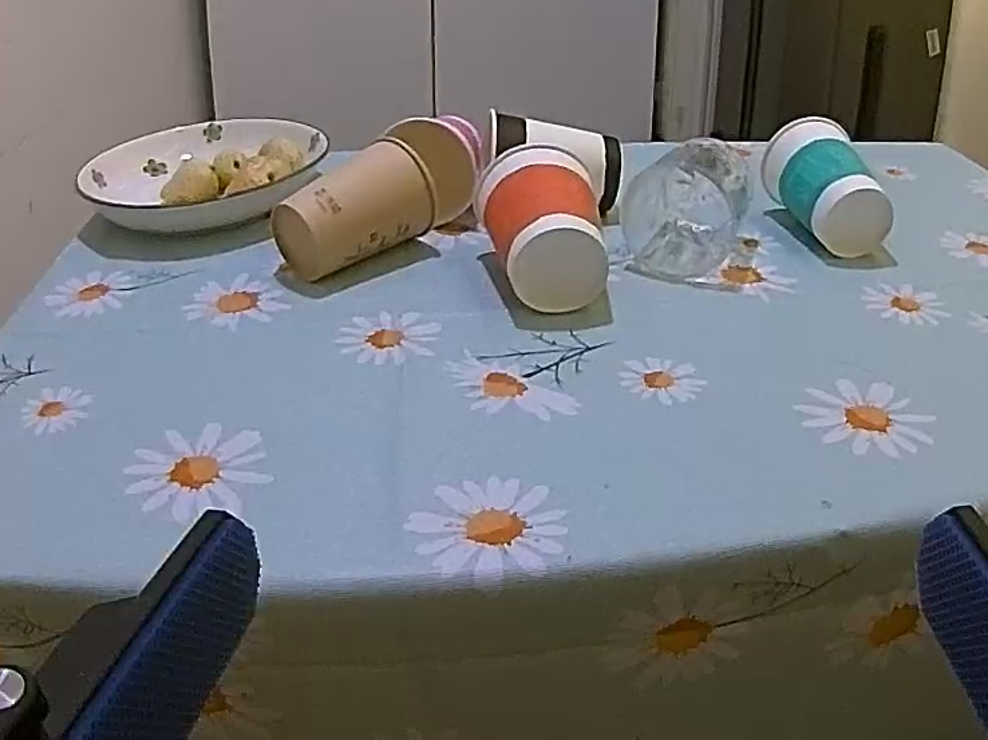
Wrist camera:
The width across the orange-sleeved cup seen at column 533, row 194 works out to 6.3cm.
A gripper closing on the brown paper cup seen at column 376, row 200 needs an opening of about 5.7cm.
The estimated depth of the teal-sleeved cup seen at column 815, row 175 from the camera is 54.6cm.
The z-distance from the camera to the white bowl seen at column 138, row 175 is 61.4cm.
